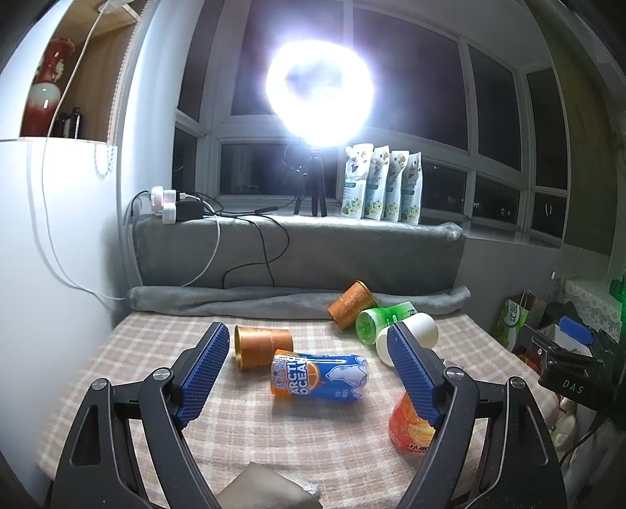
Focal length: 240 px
> In this image, which is closer: pixel (160, 389) or pixel (382, 82)? Use a full sentence.
For pixel (160, 389) versus pixel (382, 82), closer to the camera is pixel (160, 389).
> Which object lies further away from the lens, pixel (296, 125) or pixel (485, 118)? Use a full sentence.
Of pixel (296, 125) and pixel (485, 118), the one with the larger depth is pixel (485, 118).
> Report the depth value at pixel (237, 364). Answer in mm. Use a full sentence.
The estimated depth of pixel (237, 364) from the camera is 355 mm.
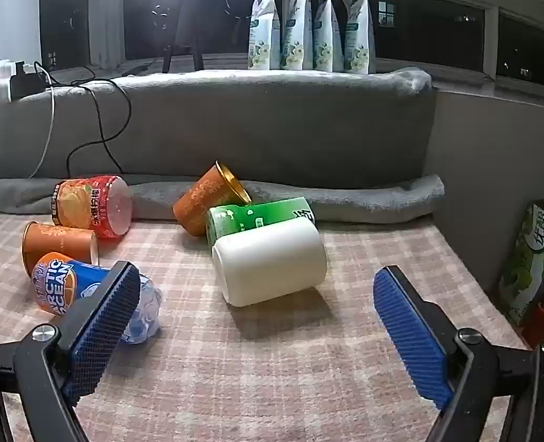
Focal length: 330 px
> In this image, which is closer: pixel (499, 193) or pixel (118, 222)? Use a full sentence.
For pixel (499, 193) versus pixel (118, 222), closer to the camera is pixel (118, 222).
> Which object lies further away from the lens, pixel (418, 155) or pixel (227, 274)? Use a full sentence.
Of pixel (418, 155) and pixel (227, 274), the one with the larger depth is pixel (418, 155).
> Report the depth value at pixel (525, 96). Answer in mm. Use a full sentence.
The estimated depth of pixel (525, 96) from the camera is 1091 mm.
